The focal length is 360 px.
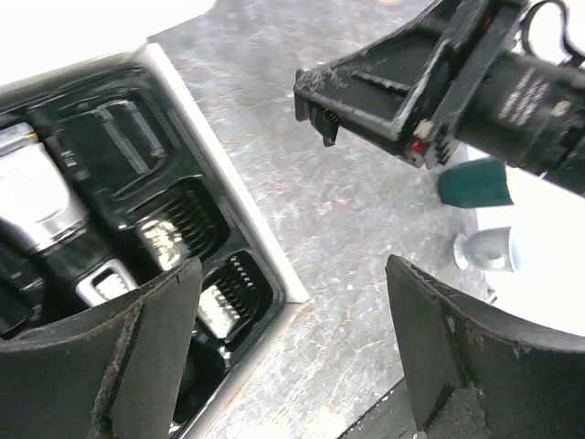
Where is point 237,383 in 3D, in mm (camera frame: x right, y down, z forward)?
(-39, 106, 233)

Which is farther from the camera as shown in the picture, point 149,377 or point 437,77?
point 437,77

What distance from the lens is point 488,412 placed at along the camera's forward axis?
0.071 meters

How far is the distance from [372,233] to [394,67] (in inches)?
10.88

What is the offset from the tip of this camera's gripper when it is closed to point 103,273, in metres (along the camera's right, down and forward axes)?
(-0.101, 0.009, 0.039)

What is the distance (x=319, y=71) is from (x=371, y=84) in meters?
0.038

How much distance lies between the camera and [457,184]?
0.589m

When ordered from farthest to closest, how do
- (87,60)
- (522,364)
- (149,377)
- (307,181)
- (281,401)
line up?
1. (307,181)
2. (281,401)
3. (87,60)
4. (149,377)
5. (522,364)

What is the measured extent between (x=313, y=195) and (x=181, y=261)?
19.4 centimetres

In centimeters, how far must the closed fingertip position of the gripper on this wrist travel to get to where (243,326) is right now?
12.1

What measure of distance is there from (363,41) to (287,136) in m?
0.221

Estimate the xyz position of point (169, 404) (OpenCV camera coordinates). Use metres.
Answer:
(-0.040, 0.057, 0.110)

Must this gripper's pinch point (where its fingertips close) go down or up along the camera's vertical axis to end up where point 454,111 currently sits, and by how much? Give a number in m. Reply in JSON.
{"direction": "up", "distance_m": 0.077}

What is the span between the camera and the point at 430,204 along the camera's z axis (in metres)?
0.590

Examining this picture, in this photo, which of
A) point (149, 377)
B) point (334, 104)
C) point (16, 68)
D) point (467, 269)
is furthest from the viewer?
point (467, 269)

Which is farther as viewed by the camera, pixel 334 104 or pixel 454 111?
pixel 334 104

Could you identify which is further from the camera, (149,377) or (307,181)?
(307,181)

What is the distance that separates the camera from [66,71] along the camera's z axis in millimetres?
177

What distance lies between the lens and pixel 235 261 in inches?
9.81

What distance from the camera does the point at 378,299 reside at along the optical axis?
0.461m

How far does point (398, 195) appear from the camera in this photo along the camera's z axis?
51.8cm

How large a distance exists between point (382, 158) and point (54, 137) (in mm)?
395

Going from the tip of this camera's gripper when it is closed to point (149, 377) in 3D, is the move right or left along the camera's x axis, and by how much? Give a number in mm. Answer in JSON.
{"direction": "left", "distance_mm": 38}

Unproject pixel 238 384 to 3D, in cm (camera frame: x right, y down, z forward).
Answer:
(-3.9, 10.7, 23.3)

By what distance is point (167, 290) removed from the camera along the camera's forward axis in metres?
0.110

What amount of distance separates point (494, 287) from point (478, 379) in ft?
2.712

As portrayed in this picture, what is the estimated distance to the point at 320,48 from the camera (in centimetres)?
41.7
